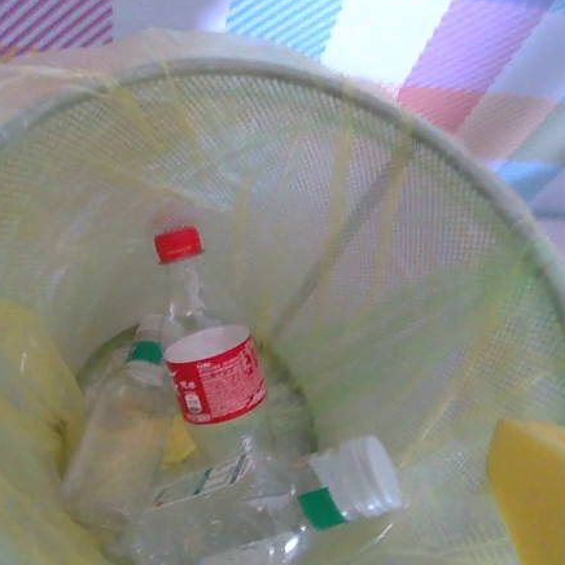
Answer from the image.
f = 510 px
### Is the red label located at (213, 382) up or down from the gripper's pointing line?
down

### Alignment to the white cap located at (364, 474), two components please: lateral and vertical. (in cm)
7.3 cm right, 15.2 cm down

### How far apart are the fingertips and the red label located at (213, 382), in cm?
23.8 cm

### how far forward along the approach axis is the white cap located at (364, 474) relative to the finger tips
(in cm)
12.4 cm

